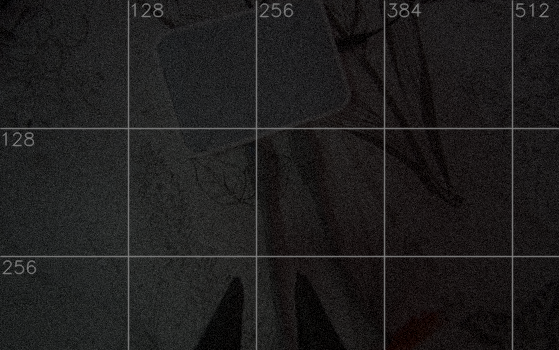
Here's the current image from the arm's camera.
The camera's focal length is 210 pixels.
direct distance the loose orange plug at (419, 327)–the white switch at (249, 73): 0.179 meters.
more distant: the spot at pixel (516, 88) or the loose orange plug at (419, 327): The spot at pixel (516, 88).
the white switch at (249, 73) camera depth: 0.121 meters.
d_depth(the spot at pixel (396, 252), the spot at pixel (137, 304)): 0.026 meters.
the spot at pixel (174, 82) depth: 0.114 meters.
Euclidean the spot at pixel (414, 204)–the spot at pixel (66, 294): 0.233 meters.
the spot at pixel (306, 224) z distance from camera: 0.146 meters.
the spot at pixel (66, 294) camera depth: 0.123 meters.
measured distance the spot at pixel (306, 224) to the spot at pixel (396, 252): 0.068 meters.
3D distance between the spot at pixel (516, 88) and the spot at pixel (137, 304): 0.307 meters.
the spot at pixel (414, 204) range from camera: 0.158 meters.
